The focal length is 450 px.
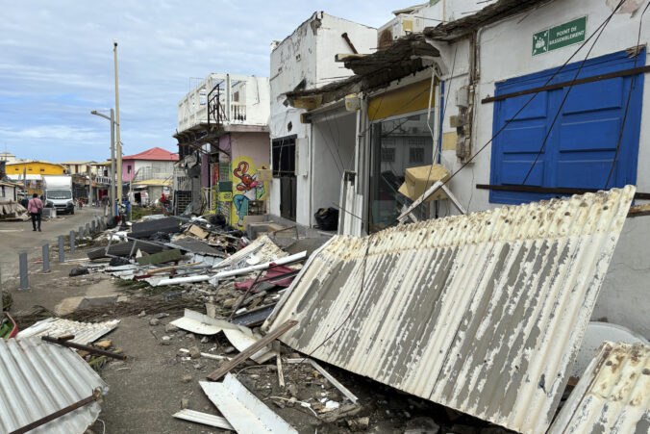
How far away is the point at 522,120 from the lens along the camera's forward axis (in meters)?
6.08

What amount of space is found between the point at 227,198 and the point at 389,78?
13.2 m

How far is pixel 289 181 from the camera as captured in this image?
1554 centimetres

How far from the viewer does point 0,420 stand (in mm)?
3074

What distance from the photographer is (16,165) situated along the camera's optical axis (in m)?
65.6

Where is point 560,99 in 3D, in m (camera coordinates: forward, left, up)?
(5.59, -2.92, 1.46)

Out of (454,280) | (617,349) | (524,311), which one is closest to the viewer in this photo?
(617,349)

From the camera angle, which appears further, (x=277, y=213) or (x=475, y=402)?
(x=277, y=213)

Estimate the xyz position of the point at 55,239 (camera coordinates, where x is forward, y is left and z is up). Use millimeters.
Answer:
(20281, 12151, -996)

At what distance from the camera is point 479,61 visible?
262 inches

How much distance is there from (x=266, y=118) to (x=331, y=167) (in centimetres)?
1517

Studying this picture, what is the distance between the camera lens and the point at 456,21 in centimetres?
652

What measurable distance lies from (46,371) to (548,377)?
12.8ft

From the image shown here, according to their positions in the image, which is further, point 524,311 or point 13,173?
point 13,173

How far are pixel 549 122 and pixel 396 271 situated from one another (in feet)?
9.45

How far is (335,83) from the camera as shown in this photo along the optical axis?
1095 centimetres

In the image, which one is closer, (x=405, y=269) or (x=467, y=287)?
(x=467, y=287)

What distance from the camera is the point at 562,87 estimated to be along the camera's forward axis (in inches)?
217

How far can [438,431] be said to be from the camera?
3922mm

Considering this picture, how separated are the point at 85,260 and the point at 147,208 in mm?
31725

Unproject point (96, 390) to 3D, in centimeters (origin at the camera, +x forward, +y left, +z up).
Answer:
(359, 182, -138)

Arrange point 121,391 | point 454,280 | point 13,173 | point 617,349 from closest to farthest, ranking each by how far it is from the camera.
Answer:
1. point 617,349
2. point 454,280
3. point 121,391
4. point 13,173

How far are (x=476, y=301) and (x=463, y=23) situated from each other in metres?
4.47
